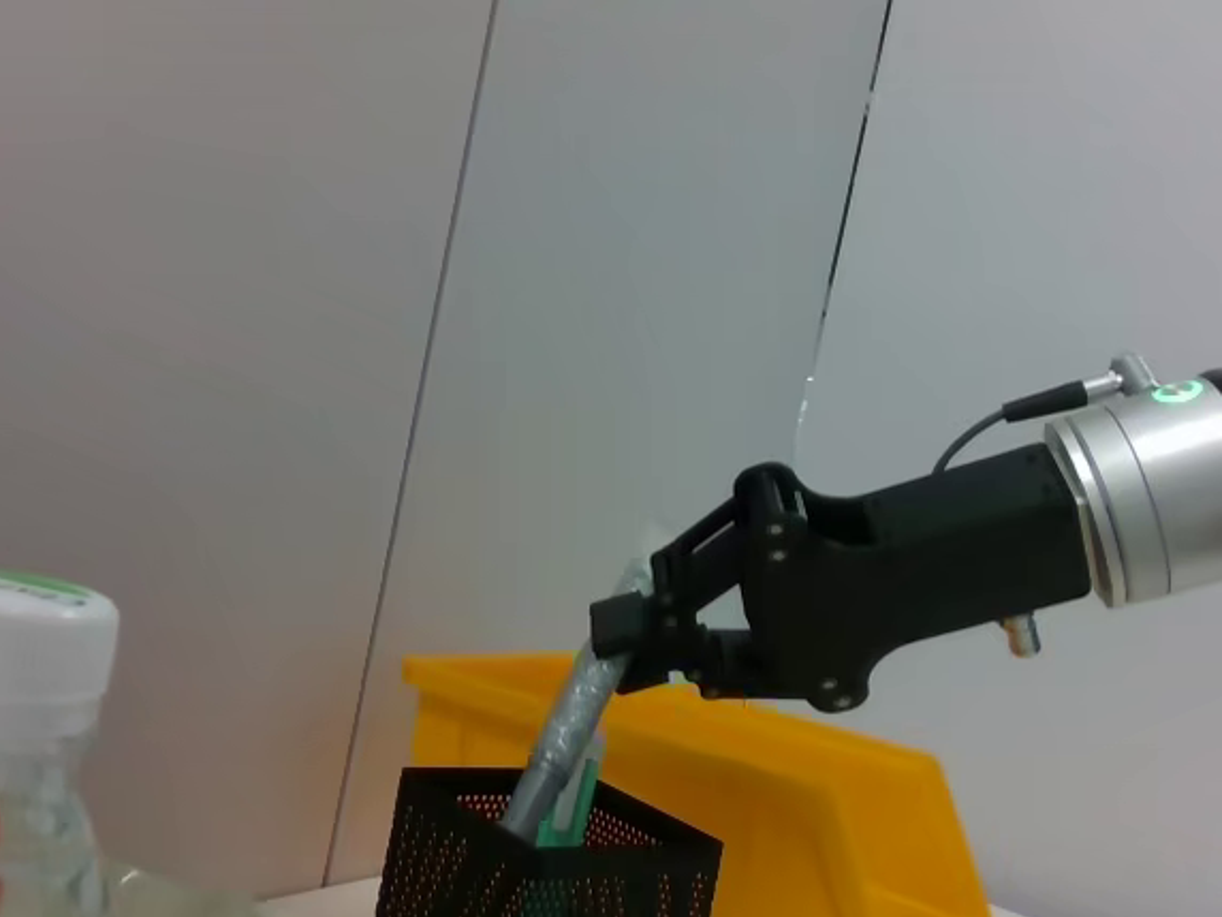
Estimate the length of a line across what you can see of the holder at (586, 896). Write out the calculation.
Physical size ≈ 10.0 cm
Endpoints: (379, 896), (714, 896)
Apparent size = 714 - 379 = 335 px
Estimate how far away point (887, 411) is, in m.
0.90
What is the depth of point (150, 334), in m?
0.47
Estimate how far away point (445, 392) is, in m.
0.61
